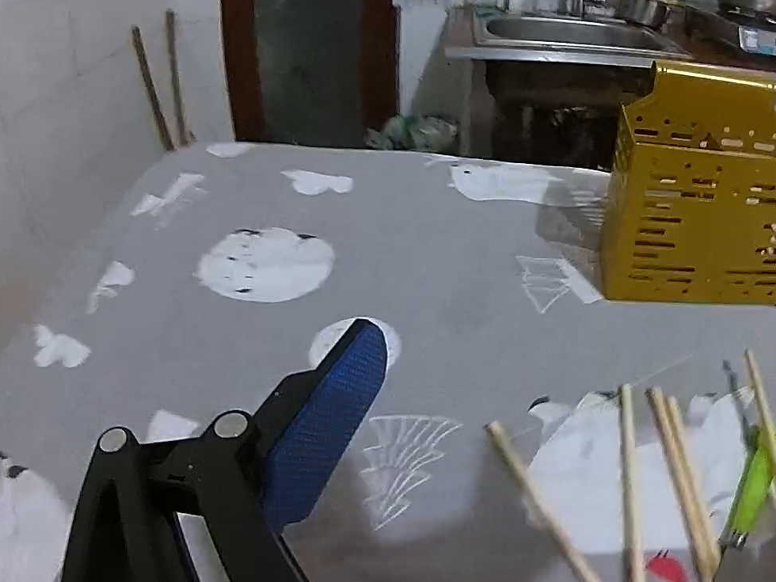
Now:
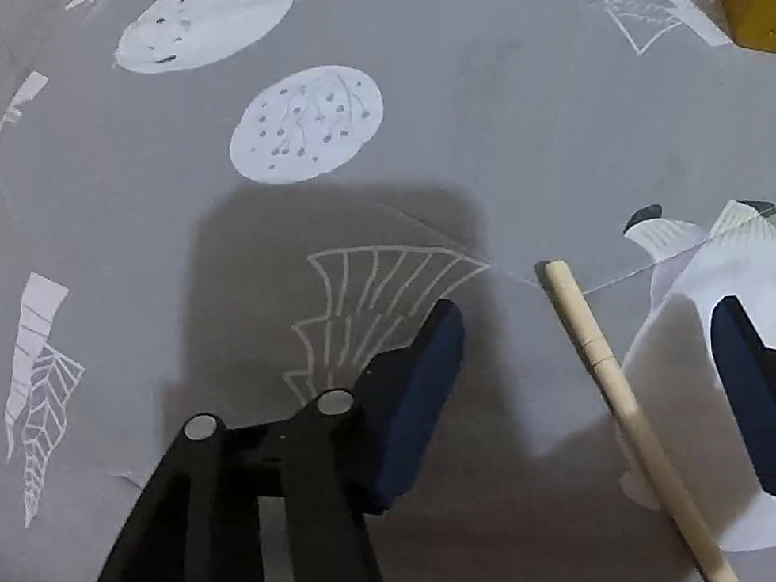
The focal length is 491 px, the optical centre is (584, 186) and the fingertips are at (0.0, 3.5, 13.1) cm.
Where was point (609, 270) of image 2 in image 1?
[522, 427]
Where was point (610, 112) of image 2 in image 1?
[523, 349]
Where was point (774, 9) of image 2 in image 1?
[625, 276]
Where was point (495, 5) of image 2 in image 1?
[457, 282]
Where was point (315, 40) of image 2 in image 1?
[348, 294]
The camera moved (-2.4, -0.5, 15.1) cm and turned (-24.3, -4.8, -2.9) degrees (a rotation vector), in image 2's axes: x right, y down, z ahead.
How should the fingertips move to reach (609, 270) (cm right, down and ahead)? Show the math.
In image 1: (522, 427)
Lens distortion: too large to triangulate
Depth ≈ 13.7 cm
Right of the camera = (x − centre x) × depth / focal length = (609 − 584) × 13.7 / 491 = 0.7 cm
Down from the camera = (y − centre y) × depth / focal length = (270 − 186) × 13.7 / 491 = 2.3 cm
Offset = (right, down, depth) − fingertips = (0.7, 2.3, 13.7) − (0.0, 3.5, 13.1) = (0.7, -1.2, 0.6) cm
Would closing now pinch that exact spot? maybe
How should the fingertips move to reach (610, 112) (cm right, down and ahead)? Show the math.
In image 1: (523, 349)
Lens distortion: too large to triangulate
Depth ≈ 17.4 cm
Right of the camera = (x − centre x) × depth / focal length = (610 − 584) × 17.4 / 491 = 0.9 cm
Down from the camera = (y − centre y) × depth / focal length = (112 − 186) × 17.4 / 491 = -2.6 cm
Offset = (right, down, depth) − fingertips = (0.9, -2.6, 17.4) − (0.0, 3.5, 13.1) = (0.9, -6.1, 4.3) cm
Would closing now pinch that exact spot? no
